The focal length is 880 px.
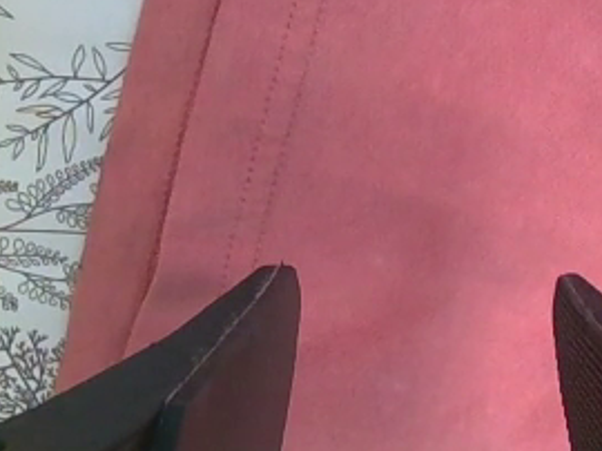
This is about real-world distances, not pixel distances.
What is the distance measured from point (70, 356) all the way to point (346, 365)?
6.2 cm

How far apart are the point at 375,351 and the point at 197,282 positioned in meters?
0.043

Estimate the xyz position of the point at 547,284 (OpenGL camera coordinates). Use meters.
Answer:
(0.056, -0.013, -0.194)

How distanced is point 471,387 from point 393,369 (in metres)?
0.019

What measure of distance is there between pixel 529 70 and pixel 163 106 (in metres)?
0.078

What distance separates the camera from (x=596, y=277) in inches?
7.59

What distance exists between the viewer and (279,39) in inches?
7.24

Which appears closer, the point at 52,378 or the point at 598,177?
the point at 598,177

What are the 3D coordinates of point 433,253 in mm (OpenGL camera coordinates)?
(30, -6, -194)

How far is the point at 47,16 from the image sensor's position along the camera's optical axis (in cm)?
18.7

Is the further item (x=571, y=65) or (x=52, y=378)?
(x=52, y=378)

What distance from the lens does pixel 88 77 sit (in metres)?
0.190

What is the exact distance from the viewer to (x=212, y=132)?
190 millimetres

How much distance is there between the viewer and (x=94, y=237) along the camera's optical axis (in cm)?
19.9

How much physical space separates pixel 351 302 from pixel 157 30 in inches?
2.83

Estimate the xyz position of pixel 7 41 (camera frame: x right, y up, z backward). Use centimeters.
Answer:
(-6.0, 3.8, -18.9)

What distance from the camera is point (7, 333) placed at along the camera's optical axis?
0.206 metres

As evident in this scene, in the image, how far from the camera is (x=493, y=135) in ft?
0.610

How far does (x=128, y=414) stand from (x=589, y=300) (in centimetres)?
6.8

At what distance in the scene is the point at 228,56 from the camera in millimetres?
185
